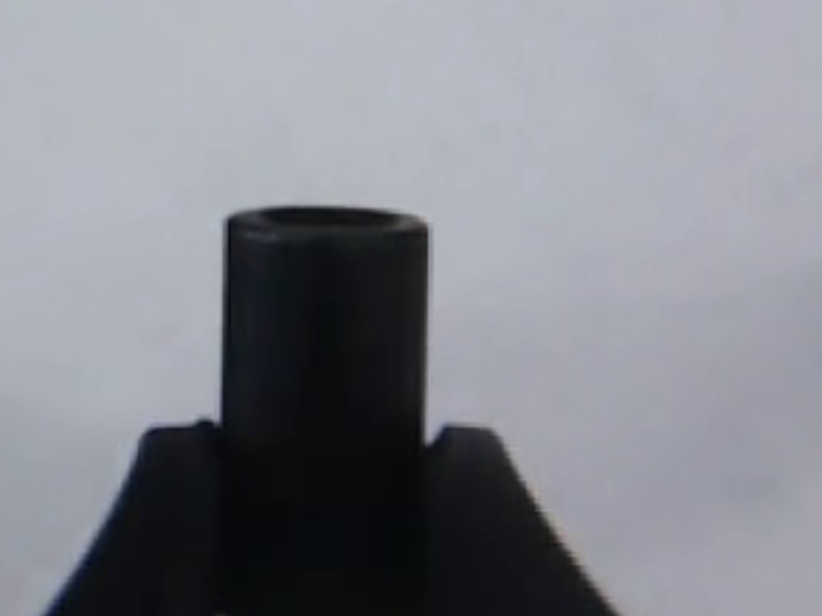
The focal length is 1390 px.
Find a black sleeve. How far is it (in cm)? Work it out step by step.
Position in the image: (325, 403)
Opposite edges: (221, 424), (424, 428)
Apparent size = sqrt((424 - 221)^2 + (428 - 424)^2) = 203 px
Actual size: about 1.6 cm
Depth = focal length * actual size / apparent size = 1390 * 1.6 / 203 = 11.0 cm
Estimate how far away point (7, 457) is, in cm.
48.7
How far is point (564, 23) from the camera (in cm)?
51.5
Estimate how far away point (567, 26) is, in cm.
51.3
